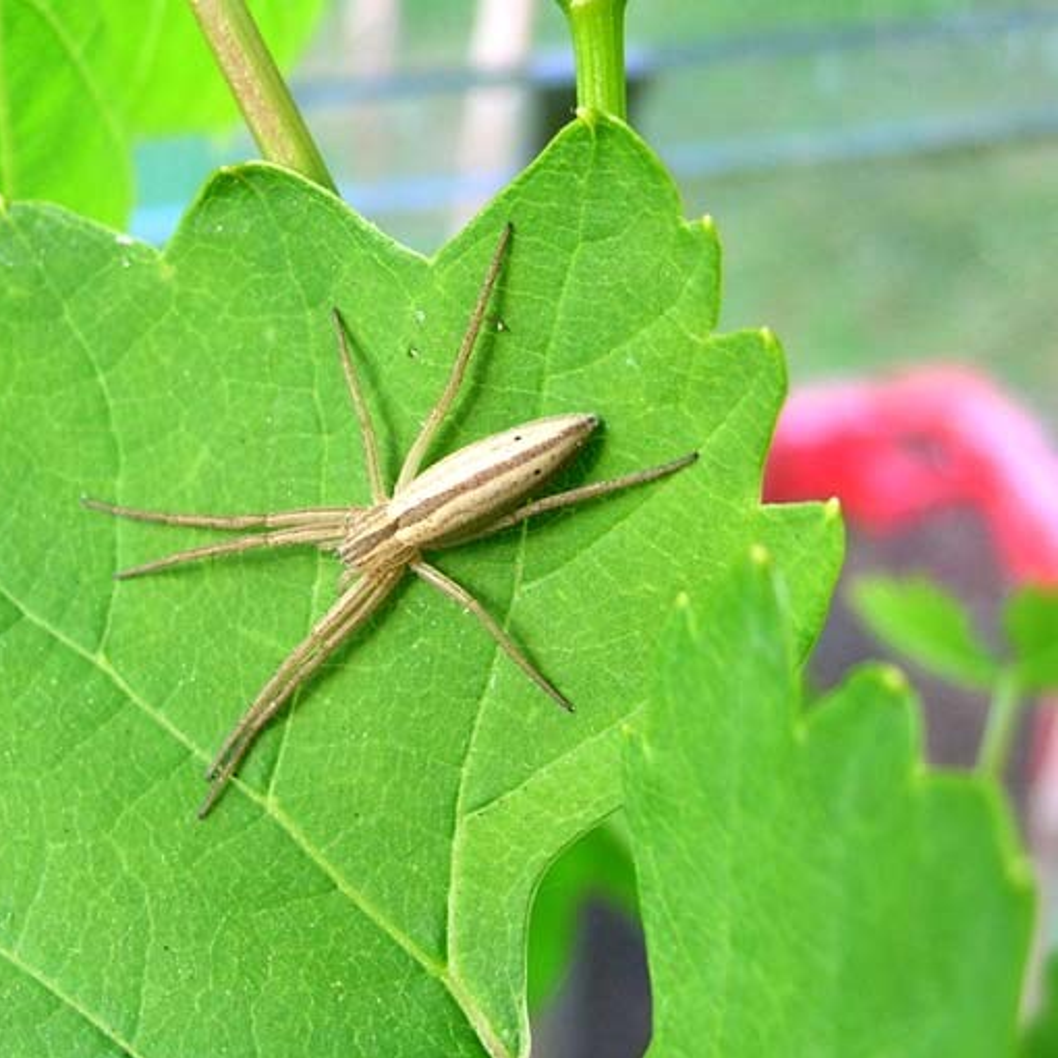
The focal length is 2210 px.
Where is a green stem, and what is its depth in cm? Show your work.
Location: (1000, 727)
Edges: (990, 776), (1011, 669)
Apparent size = √((1011 − 990)² + (776 − 669)²) = 109 px
True size ≈ 1.3 cm
Depth = focal length × true size / apparent size = 2210 × 1.3 / 109 = 26.4 cm
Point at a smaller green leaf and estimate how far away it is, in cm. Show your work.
Location: (926, 629)
Edges: (859, 583), (996, 677)
Apparent size = √((996 − 859)² + (677 − 583)²) = 166 px
True size ≈ 1.9 cm
Depth = focal length × true size / apparent size = 2210 × 1.9 / 166 = 25.3 cm
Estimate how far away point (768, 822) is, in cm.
11.6
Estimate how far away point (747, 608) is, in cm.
11.6
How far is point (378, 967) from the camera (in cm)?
13.9
